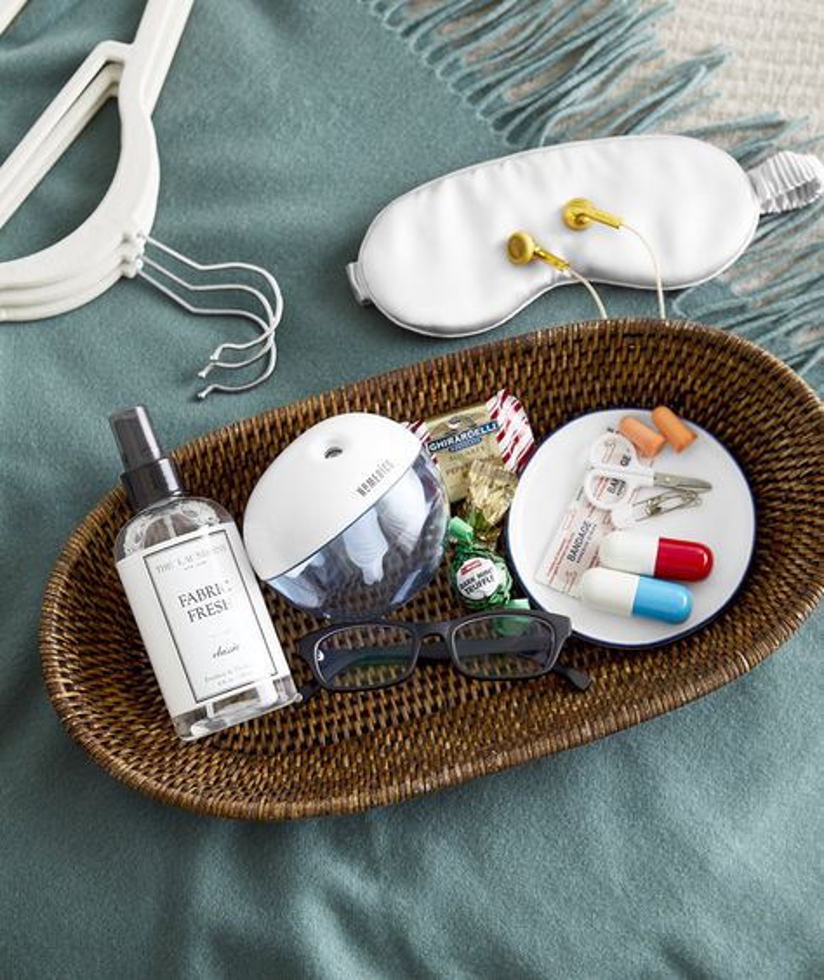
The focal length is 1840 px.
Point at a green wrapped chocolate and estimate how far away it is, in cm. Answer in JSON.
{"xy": [477, 570], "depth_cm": 93.4}
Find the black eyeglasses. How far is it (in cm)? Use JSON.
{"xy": [456, 645], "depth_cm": 93.6}
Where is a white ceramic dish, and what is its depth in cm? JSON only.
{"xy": [685, 523], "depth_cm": 95.9}
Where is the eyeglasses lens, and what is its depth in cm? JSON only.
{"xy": [365, 657], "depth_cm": 94.3}
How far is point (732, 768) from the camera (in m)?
0.950
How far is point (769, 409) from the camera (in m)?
0.944
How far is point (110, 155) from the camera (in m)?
1.059
